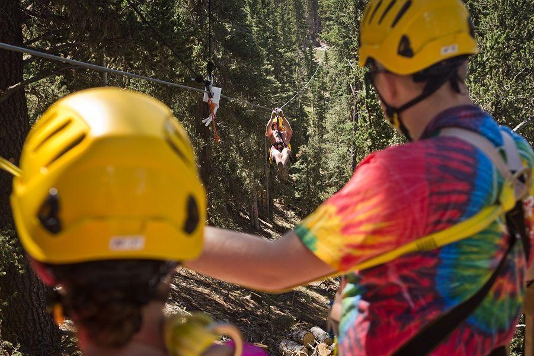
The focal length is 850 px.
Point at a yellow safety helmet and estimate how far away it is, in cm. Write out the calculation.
Location: (108, 182)
Edges: (16, 176), (204, 194)
Size in pixels = √((204 − 16)² + (194 − 176)²) = 189 px
Real size ≈ 25.3 cm
Distance from the camera = focal length × real size / size in pixels = 850 × 25.3 / 189 = 113.8 cm
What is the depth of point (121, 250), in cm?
113.0
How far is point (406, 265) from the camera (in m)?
1.222
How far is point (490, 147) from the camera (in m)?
1.239
